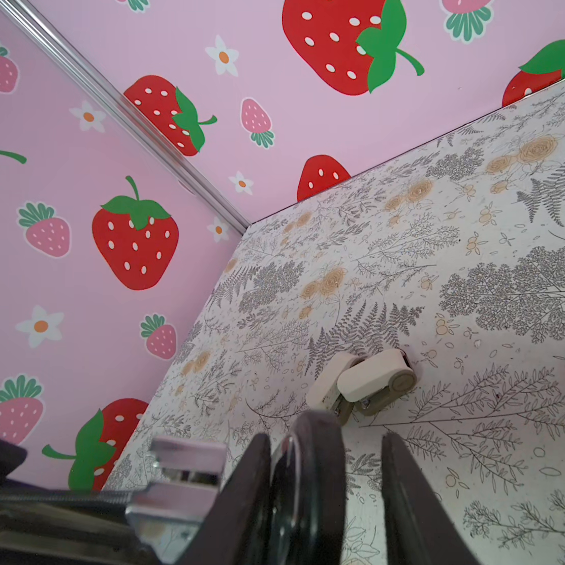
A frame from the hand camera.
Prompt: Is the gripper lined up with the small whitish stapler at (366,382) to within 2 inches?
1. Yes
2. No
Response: 2.

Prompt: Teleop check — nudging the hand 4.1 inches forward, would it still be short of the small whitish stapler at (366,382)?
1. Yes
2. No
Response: 1.

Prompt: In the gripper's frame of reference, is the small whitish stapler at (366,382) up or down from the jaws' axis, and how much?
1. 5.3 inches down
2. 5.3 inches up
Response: 1.

